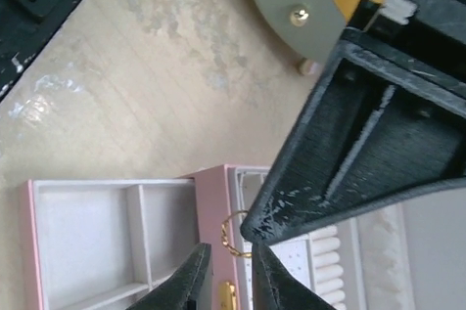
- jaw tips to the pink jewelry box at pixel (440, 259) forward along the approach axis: 0.142 metres.
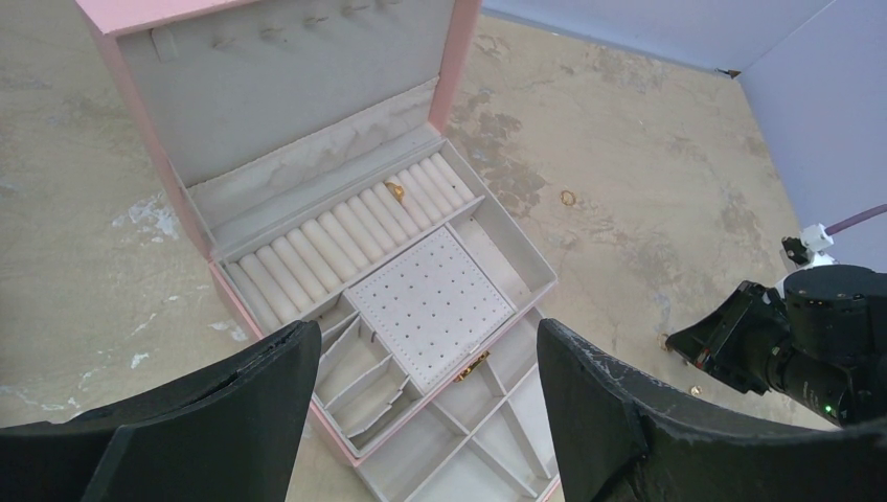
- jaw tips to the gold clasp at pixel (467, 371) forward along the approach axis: 0.085 metres.
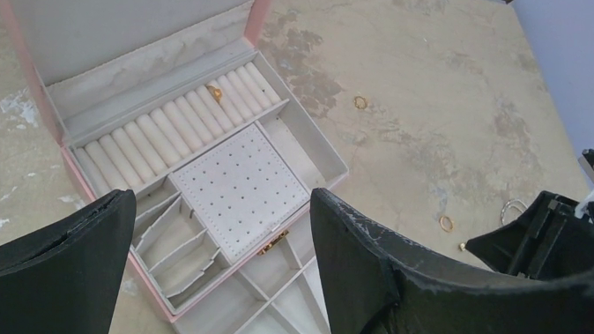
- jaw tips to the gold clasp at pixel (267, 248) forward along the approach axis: 0.074 metres.
